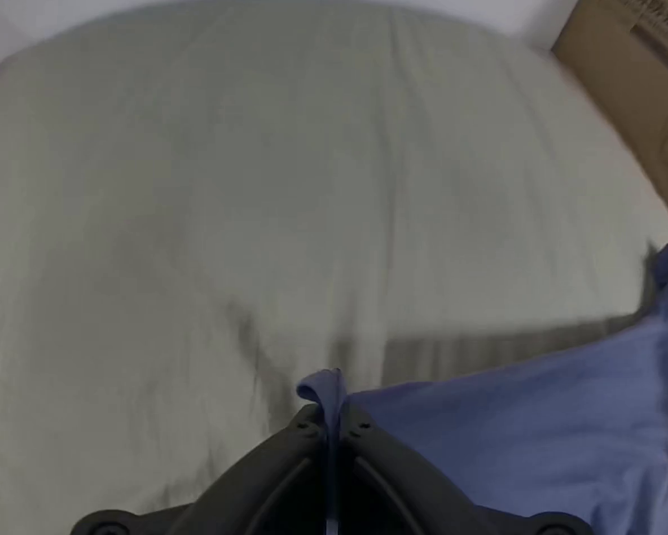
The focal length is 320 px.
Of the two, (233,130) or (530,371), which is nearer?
(530,371)

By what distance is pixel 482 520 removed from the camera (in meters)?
0.05

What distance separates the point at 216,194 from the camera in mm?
239

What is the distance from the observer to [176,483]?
0.468ft

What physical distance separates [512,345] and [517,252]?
8.6 centimetres

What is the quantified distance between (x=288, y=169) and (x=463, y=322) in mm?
183

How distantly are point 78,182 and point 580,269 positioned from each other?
1.596 ft

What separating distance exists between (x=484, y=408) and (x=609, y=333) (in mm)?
172

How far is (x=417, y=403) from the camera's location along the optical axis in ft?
0.57

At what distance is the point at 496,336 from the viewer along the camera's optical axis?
0.687ft

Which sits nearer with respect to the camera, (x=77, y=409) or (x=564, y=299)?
(x=77, y=409)

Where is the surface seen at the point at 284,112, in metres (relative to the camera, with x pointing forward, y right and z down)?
(0.297, -0.050, -0.157)

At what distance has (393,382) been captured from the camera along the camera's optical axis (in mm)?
187

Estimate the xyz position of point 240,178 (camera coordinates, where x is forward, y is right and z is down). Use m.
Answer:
(0.248, -0.076, -0.072)

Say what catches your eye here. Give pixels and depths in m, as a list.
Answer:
- green bedsheet (173, 214): 0.225 m
- blue shirt (524, 452): 0.160 m

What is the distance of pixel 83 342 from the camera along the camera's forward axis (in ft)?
0.56

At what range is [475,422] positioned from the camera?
16.9cm

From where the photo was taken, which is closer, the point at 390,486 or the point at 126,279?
the point at 390,486
